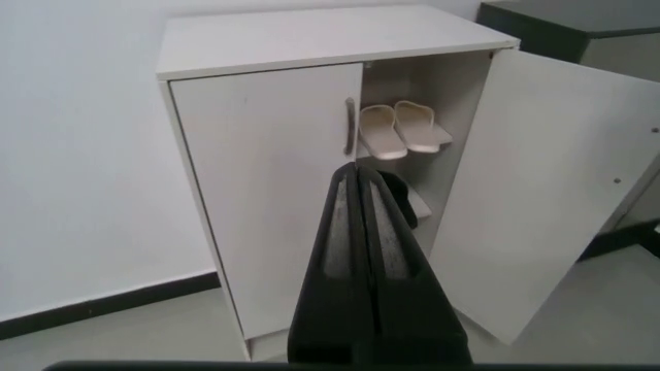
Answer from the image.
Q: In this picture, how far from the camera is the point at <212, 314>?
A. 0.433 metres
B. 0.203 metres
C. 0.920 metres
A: C
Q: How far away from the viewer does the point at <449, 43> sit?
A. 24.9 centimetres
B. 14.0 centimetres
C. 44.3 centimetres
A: C
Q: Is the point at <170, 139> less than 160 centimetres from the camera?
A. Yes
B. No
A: A
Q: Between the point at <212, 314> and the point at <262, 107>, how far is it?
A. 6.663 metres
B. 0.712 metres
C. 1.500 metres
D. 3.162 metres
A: B
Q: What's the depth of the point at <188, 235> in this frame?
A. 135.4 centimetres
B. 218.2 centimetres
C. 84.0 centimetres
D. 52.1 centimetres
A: C
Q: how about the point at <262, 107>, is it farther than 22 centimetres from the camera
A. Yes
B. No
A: A
